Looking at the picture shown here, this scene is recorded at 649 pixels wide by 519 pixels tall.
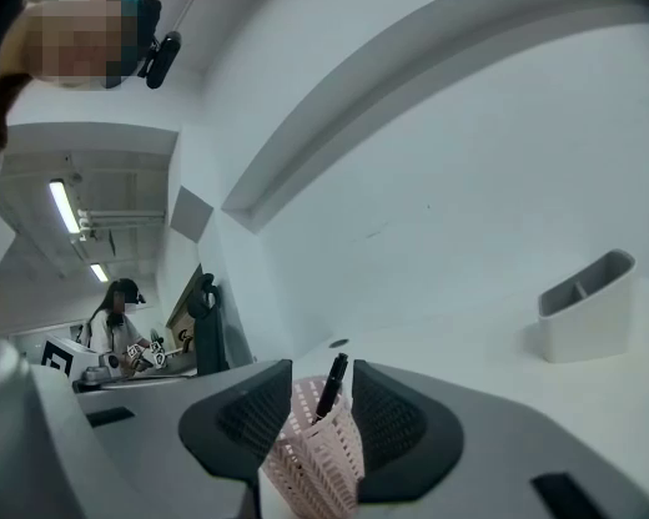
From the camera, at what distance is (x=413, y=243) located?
495mm

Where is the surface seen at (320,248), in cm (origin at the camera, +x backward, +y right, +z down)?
(-70.7, -1.6, -4.0)

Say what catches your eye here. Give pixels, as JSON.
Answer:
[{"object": "pink mesh pen holder", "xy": [321, 469]}, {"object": "black marker", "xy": [332, 384]}]

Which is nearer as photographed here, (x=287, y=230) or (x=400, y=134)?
(x=400, y=134)

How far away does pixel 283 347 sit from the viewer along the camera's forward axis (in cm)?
84.4

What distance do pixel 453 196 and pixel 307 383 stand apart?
518mm

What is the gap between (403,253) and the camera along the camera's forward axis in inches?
20.29

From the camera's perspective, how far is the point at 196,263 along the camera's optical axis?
1376 mm

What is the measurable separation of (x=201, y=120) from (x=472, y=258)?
179.0 cm

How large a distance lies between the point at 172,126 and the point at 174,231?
1.47 m

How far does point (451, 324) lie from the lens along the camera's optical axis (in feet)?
1.30

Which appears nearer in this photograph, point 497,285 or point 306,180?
point 497,285

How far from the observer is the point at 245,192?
33.29 inches

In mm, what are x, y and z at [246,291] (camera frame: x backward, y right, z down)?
(-826, -364, 146)

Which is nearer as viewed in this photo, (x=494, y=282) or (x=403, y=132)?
(x=494, y=282)

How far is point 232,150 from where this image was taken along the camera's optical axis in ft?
2.54

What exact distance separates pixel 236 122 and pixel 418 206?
0.89m

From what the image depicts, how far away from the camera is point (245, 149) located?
698 mm
